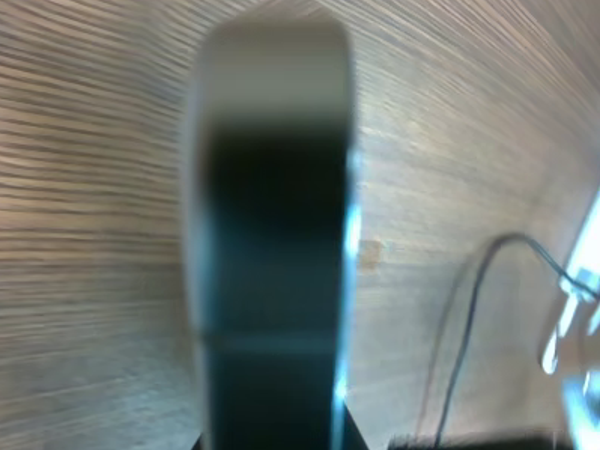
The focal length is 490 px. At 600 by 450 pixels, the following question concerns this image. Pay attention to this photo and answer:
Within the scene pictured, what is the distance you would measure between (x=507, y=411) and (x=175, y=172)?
51.6 centimetres

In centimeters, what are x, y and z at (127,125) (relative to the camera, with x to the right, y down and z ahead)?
(-5.1, -2.9, 14.3)

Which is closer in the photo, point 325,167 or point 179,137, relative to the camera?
point 325,167

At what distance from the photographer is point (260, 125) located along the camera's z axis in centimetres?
4.2

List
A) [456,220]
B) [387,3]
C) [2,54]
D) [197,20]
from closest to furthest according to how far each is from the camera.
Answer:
[2,54] → [197,20] → [387,3] → [456,220]

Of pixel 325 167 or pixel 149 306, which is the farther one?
pixel 149 306

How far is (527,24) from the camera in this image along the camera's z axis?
0.936ft

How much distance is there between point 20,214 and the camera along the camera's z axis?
0.131 metres

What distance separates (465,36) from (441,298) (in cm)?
16.5

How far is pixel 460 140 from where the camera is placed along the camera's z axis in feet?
0.906

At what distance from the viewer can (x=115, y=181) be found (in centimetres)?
14.6

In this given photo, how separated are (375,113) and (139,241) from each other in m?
0.119

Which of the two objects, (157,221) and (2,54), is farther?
(157,221)

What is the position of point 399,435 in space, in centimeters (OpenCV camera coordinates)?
(7.2, 15.4, 35.7)

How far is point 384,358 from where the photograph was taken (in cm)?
30.1

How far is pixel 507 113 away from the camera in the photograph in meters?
0.304

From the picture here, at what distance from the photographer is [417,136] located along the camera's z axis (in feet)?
0.808

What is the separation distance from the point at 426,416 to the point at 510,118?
228 millimetres

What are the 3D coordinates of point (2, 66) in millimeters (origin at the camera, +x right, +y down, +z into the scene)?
(-73, -39, 117)

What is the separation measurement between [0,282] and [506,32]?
27.2cm

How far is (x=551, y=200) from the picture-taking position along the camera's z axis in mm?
408

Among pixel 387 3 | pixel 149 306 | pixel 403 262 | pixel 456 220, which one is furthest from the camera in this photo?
pixel 456 220

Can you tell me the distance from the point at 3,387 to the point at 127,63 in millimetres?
103
